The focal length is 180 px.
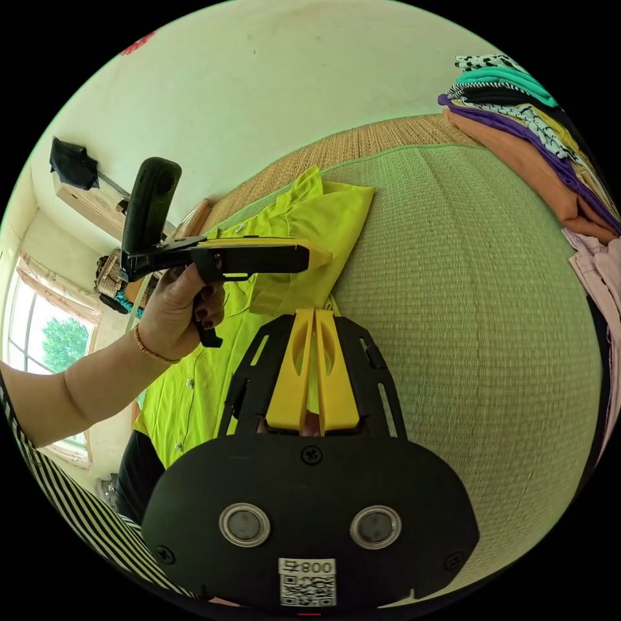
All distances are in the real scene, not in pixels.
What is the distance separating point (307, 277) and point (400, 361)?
0.162m

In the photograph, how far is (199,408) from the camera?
29.2cm

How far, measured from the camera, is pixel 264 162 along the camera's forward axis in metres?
0.670

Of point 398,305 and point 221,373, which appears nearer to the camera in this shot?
point 398,305

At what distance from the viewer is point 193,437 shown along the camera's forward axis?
276mm

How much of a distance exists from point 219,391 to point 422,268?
36.9 cm

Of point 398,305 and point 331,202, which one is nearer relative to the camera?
point 398,305

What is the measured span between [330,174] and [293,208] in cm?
17.1

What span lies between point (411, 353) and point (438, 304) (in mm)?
61

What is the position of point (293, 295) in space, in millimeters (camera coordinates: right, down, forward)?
(-28, -28, 255)

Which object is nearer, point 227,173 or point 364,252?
point 364,252

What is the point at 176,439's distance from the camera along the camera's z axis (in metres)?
0.304

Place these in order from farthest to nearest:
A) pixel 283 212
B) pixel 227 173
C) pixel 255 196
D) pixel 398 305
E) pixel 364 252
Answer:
pixel 227 173 > pixel 255 196 > pixel 283 212 > pixel 364 252 > pixel 398 305

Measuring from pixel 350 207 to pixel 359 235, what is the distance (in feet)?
0.221

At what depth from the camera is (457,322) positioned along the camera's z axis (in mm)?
152

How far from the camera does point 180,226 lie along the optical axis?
1038 millimetres

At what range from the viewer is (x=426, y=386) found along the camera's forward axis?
148mm

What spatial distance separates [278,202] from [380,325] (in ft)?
1.381

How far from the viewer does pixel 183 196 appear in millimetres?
884

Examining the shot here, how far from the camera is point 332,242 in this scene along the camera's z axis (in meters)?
0.268

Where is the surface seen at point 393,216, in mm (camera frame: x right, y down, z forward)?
(124, -152, 239)

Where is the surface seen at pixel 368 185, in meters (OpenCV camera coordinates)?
(0.110, -0.256, 0.298)

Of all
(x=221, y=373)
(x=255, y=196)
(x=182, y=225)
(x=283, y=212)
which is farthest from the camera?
(x=182, y=225)
